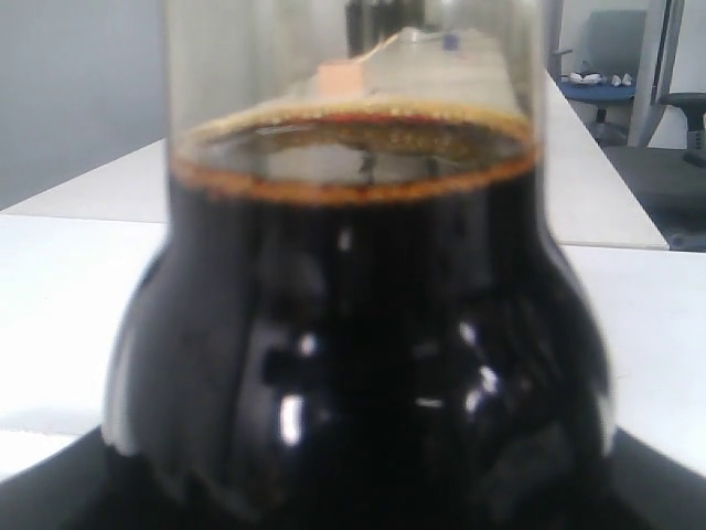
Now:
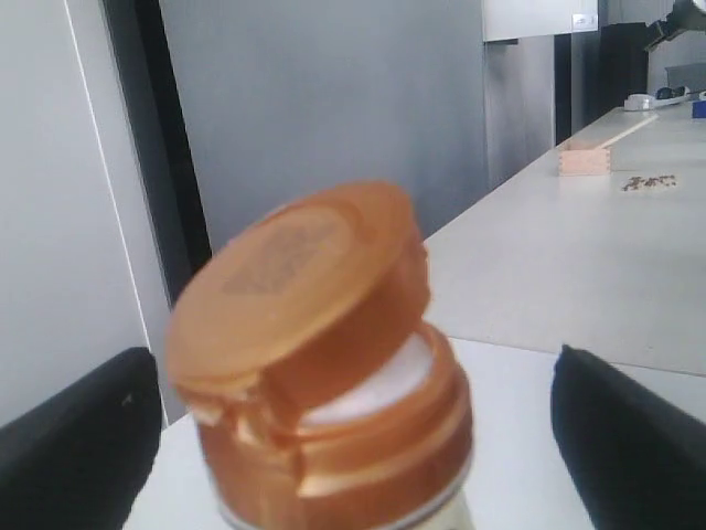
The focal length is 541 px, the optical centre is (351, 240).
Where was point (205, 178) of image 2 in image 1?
out of view
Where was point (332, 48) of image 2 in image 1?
out of view
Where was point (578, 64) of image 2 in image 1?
out of view
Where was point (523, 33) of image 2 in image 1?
out of view
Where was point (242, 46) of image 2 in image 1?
out of view
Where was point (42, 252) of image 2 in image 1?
out of view
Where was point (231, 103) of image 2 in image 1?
out of view
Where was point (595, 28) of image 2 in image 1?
out of view
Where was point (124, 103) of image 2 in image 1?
out of view
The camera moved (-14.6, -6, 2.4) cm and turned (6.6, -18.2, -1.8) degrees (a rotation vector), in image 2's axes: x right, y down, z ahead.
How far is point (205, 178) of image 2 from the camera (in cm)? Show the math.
In image 1: out of view, so can't triangulate
Depth by eye ≈ 97.7 cm
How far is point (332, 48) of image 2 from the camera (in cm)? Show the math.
In image 1: out of view, so can't triangulate
Depth by eye ≈ 122.9 cm
